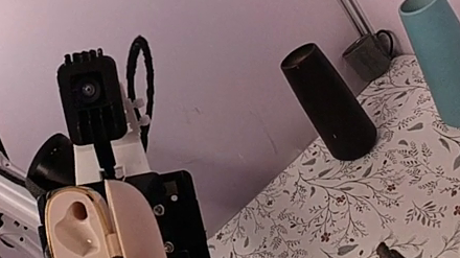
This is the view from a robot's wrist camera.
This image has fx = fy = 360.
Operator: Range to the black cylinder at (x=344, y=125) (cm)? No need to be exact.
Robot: 59 cm from the camera.
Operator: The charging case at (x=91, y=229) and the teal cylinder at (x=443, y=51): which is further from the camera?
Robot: the teal cylinder
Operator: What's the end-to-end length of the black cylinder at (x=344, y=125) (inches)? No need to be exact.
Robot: Looks like 9 in.
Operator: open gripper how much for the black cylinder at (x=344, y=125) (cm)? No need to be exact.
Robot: roughly 8 cm
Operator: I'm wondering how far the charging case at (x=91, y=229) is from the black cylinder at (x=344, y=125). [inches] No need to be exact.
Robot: ~21 in
